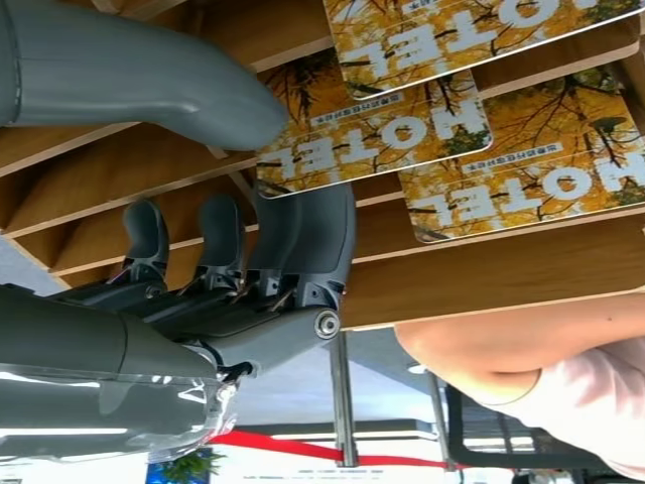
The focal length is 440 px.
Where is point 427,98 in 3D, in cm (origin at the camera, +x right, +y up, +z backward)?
(2.3, 3.1, -9.8)

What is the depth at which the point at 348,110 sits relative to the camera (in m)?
0.102

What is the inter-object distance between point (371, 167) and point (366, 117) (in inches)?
0.48

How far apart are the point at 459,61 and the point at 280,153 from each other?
0.139ft

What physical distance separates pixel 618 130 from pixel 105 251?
141 millimetres

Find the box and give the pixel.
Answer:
[508,272]

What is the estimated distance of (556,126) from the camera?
0.358 feet

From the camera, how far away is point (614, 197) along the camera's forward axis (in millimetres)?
102

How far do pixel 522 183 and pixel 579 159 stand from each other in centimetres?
1.3

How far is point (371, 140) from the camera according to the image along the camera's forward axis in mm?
99

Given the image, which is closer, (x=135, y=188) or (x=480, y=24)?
(x=480, y=24)

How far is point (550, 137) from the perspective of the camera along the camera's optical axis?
109mm

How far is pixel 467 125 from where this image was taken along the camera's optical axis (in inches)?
3.72

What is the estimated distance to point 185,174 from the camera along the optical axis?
0.113 metres

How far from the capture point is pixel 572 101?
110mm

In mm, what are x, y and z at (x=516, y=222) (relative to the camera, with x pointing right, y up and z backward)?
(45, 5, -106)
